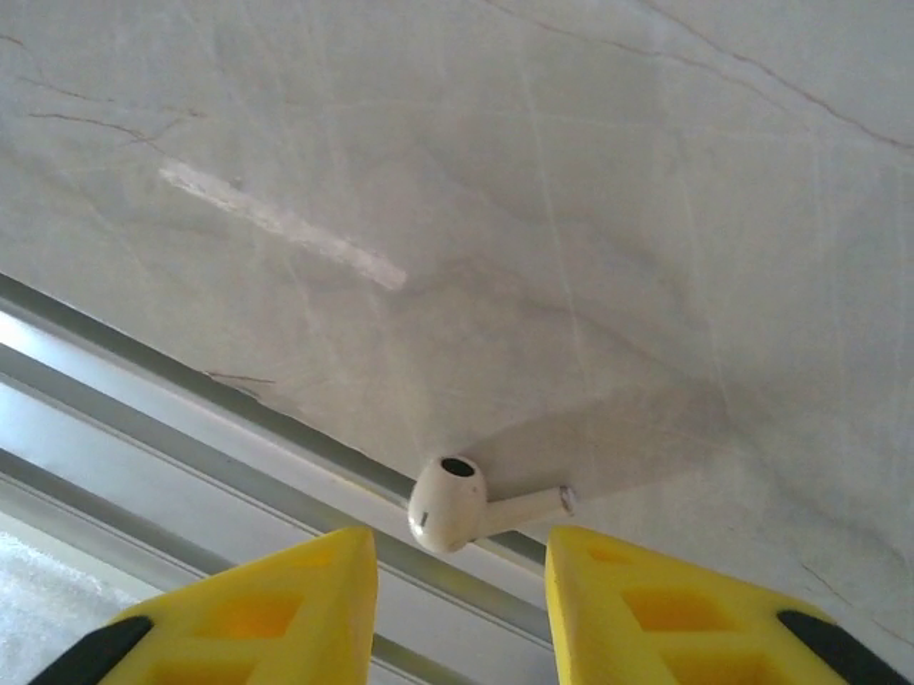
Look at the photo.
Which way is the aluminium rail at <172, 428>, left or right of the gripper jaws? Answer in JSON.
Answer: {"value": "left"}
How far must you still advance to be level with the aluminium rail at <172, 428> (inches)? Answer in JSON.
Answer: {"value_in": 1.3}
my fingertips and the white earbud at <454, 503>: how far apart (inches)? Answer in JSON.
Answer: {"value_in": 0.6}
